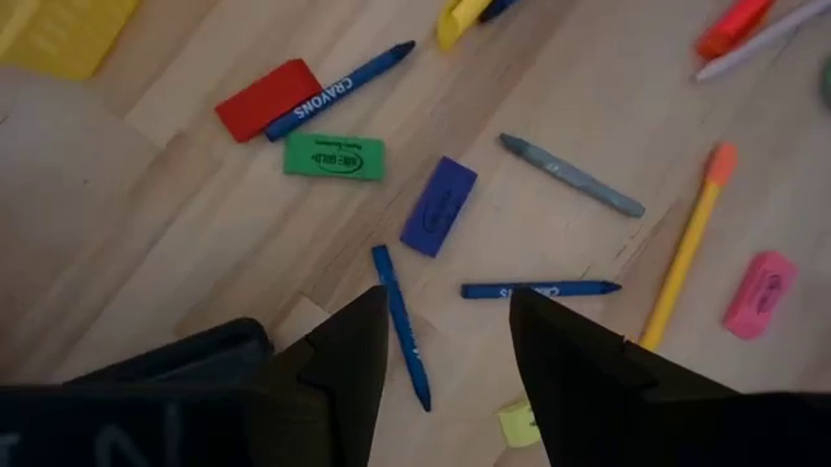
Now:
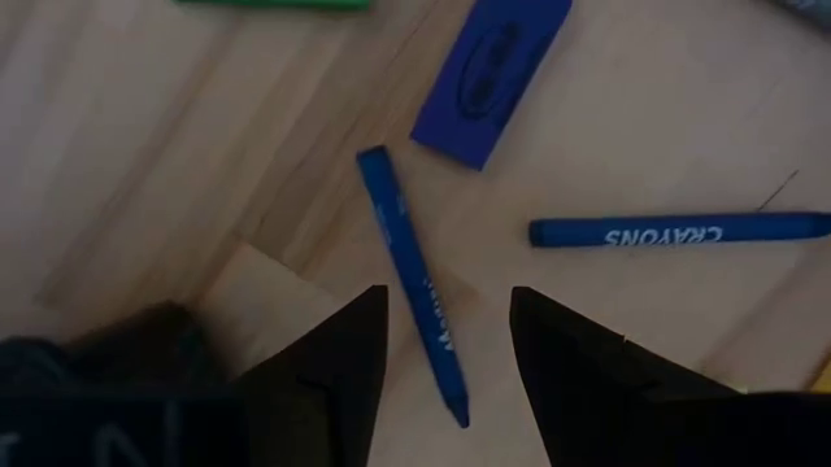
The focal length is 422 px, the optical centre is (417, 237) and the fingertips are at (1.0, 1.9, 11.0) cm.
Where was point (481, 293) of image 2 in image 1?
[436, 326]
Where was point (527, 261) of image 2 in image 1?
[460, 306]
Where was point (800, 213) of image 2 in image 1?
[596, 281]
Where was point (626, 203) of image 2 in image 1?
[510, 275]
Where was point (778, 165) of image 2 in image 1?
[584, 256]
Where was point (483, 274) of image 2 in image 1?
[437, 315]
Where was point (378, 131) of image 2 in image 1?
[381, 238]
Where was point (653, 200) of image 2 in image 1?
[524, 273]
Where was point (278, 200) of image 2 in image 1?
[325, 274]
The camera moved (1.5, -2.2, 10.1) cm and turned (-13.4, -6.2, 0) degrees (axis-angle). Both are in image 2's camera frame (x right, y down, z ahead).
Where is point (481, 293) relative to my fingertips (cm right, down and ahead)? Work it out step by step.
In image 1: (436, 326)
Lens distortion: small
Corrected for the turn = (436, 326) rotated by (13.4, 6.2, 0) degrees = (481, 226)
Shift in y = 226 - 293 = -67 px
Pixels from centre = 226 - 237 = -11 px
Depth = (focal length * move down - pixels from centre * move ahead) / shift = (422 * (-2.2) - (-11) * 10.1) / (-67) = (-928.4 - (-111.1)) / (-67) = -817.3 / (-67) = 12.2 cm
Right of the camera = (x - centre x) * depth / focal length = (481 - 417) * 12.2 / 422 = 1.9 cm
Down from the camera = (y - centre y) * depth / focal length = (293 - 237) * 12.2 / 422 = 1.6 cm
Offset = (right, down, depth) - fingertips = (1.9, 1.6, 12.2) - (1.0, 1.9, 11.0) = (0.9, -0.3, 1.2) cm
Between the fingers? maybe
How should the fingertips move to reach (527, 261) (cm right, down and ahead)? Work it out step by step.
In image 1: (460, 306)
Lens distortion: small
Corrected for the turn = (460, 306) rotated by (13.4, 6.2, 0) degrees = (506, 207)
Shift in y = 207 - 261 = -54 px
Pixels from centre = 207 - 237 = -30 px
Depth = (focal length * move down - pixels from centre * move ahead) / shift = (422 * (-2.2) - (-30) * 10.1) / (-54) = (-928.4 - (-303)) / (-54) = -625.4 / (-54) = 11.6 cm
Right of the camera = (x - centre x) * depth / focal length = (527 - 417) * 11.6 / 422 = 3.0 cm
Down from the camera = (y - centre y) * depth / focal length = (261 - 237) * 11.6 / 422 = 0.7 cm
Offset = (right, down, depth) - fingertips = (3.0, 0.7, 11.6) - (1.0, 1.9, 11.0) = (2.0, -1.2, 0.6) cm
Between the fingers? maybe
